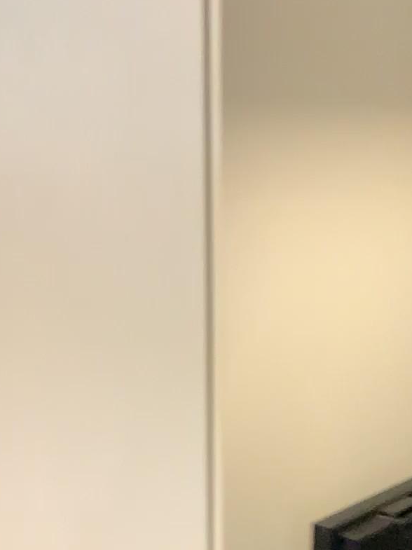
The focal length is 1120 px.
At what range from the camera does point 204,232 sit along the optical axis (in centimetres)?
182

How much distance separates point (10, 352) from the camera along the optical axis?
217 centimetres

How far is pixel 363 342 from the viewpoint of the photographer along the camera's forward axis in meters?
2.18

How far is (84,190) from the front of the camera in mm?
1980

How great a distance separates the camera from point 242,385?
6.34ft

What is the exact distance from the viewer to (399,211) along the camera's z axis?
224 centimetres

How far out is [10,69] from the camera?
2066mm

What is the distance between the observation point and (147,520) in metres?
1.98

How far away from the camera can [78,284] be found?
2.02 meters
